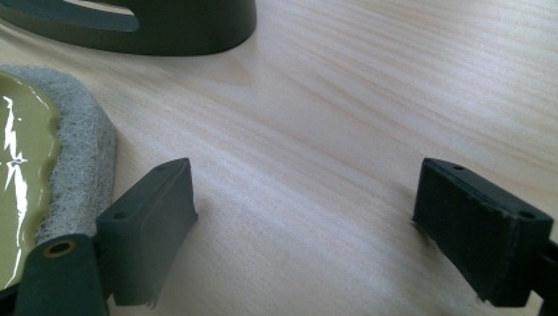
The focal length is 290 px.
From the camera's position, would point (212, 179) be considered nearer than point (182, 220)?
No

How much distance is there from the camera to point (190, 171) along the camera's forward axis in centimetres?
8.9

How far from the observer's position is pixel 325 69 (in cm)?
13.7

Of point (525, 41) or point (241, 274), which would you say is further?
point (525, 41)

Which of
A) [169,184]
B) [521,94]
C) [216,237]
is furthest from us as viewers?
[521,94]

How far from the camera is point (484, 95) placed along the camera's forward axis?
0.420 ft

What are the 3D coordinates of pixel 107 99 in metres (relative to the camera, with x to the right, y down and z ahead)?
(-0.078, -0.026, 0.129)

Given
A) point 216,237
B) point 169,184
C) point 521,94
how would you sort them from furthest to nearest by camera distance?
point 521,94, point 216,237, point 169,184

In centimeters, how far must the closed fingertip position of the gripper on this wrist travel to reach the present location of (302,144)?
1.3

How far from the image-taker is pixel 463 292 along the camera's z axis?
3.54 inches

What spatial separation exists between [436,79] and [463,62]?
0.77 inches

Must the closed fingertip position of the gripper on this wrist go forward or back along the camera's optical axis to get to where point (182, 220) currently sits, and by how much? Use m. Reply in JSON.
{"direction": "back", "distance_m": 0.030}

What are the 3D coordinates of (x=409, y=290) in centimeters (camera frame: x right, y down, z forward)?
(4.2, 4.2, 9.0)

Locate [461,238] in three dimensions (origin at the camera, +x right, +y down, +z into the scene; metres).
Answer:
(0.045, 0.020, 0.071)

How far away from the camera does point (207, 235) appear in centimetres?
9.9

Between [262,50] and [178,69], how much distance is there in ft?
0.14

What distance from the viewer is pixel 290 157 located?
114 mm

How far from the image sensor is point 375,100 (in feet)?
0.42

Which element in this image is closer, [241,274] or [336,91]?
[241,274]

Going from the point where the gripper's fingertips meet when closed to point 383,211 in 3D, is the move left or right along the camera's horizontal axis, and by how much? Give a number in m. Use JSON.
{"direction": "right", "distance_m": 0.029}

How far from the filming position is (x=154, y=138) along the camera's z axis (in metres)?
0.12

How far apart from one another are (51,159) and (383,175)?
4.41 inches

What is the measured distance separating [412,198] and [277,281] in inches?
2.25

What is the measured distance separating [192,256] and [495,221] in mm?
85

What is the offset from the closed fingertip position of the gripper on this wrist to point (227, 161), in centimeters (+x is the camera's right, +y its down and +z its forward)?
(-2.9, -0.5, 0.1)

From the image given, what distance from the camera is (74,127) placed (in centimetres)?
9.6

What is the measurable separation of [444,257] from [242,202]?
0.234 ft
